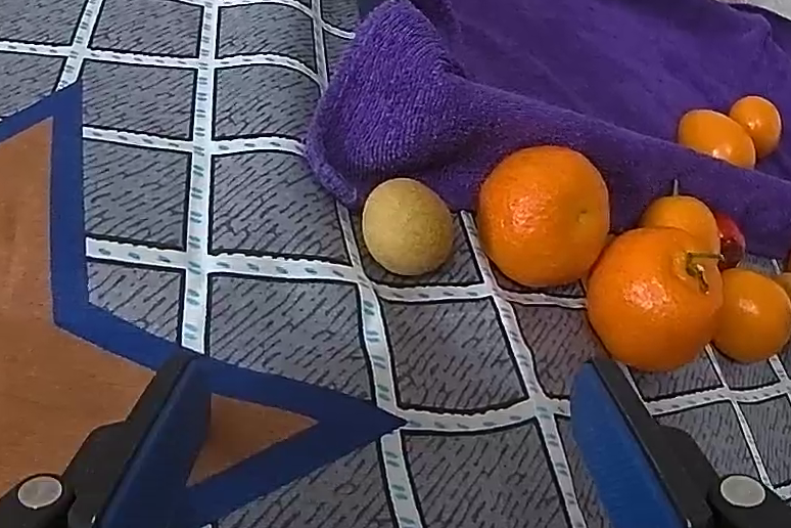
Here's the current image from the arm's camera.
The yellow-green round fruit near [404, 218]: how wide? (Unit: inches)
0.9
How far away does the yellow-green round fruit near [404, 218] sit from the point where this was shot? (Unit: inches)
6.2
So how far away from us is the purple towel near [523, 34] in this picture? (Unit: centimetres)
28.8
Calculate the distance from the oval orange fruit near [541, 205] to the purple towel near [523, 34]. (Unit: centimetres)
14.9
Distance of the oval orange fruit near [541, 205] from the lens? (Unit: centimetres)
16.4
